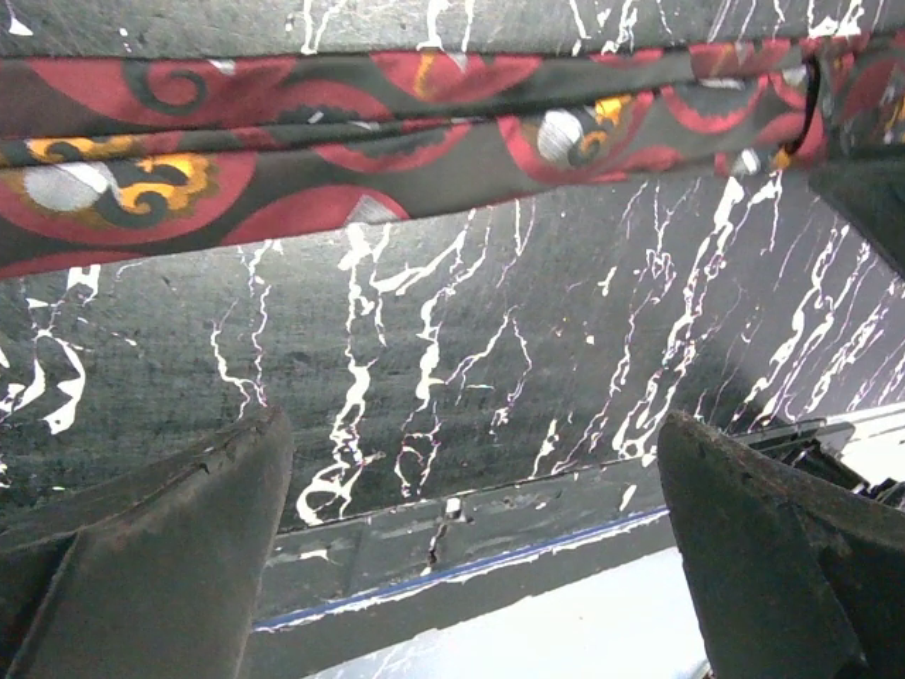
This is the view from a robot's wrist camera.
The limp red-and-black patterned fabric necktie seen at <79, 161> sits 12.5 cm from the gripper's fingertips.
